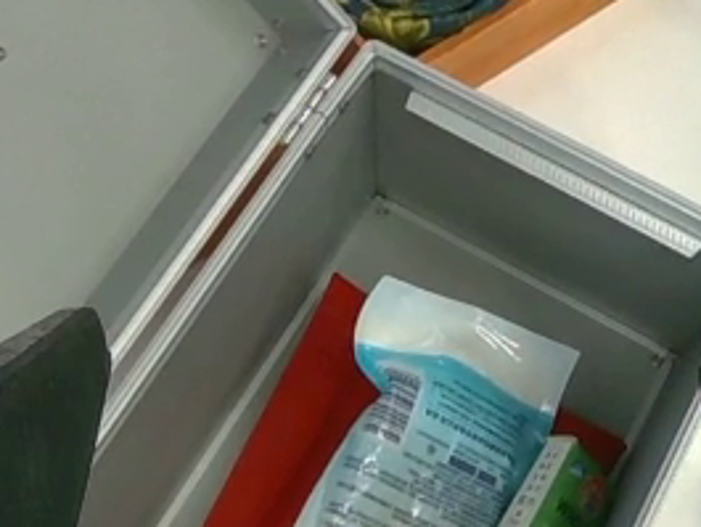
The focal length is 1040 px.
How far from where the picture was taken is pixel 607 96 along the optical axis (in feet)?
1.589

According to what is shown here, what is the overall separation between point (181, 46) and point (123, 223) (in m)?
0.065

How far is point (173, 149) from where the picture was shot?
364 mm

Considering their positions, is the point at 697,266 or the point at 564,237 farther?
the point at 564,237

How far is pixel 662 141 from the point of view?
0.474 m

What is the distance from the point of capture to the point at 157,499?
0.401m

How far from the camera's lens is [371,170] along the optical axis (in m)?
0.435

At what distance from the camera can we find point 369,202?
0.458m

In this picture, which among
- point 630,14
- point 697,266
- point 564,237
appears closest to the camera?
point 697,266

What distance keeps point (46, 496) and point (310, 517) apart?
231 millimetres

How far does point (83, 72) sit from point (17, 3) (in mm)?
30

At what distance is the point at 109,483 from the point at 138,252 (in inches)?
2.95

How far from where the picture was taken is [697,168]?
46.8 cm

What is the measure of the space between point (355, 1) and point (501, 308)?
0.490 feet

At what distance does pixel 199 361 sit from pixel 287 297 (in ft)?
0.219

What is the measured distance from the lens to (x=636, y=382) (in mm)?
429

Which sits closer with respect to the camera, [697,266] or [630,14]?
[697,266]

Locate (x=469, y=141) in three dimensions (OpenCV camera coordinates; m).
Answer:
(0.042, -0.043, 0.359)

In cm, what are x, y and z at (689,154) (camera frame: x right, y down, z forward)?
(15.8, -5.1, 47.1)

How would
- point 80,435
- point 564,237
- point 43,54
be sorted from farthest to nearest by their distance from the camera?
point 564,237 > point 43,54 > point 80,435

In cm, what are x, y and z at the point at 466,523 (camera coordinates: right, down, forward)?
(4.1, 9.0, 36.6)

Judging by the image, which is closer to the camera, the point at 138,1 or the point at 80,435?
the point at 80,435

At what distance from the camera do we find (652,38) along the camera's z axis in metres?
0.494
